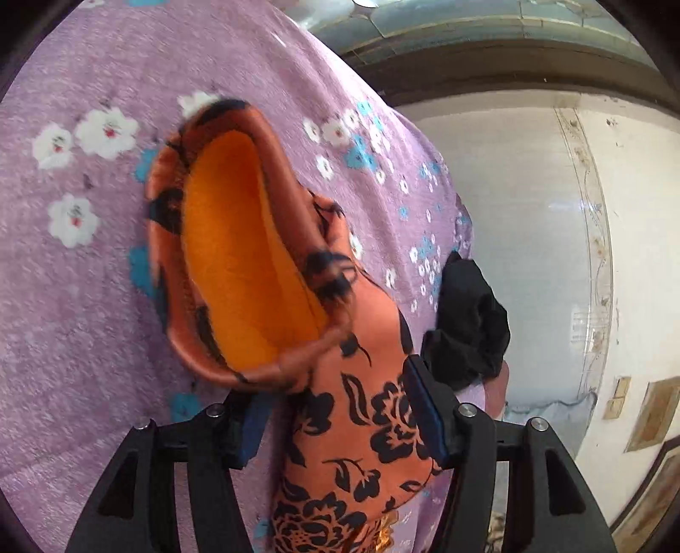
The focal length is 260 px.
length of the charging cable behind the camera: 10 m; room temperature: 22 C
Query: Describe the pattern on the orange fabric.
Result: It has black flowers and leaves printed on it.
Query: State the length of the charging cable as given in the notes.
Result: 10 m
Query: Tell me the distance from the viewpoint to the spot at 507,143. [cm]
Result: around 62.8 cm
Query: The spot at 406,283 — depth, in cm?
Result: around 32.7 cm
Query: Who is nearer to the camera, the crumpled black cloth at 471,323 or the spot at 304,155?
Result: the spot at 304,155
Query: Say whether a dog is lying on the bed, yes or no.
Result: No, there is no dog in view.
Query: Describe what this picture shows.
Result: A gripper reaches toward an orange garment with black flowers lying on a purple floral sheet, with a crumpled black cloth farther back near a pale wall.
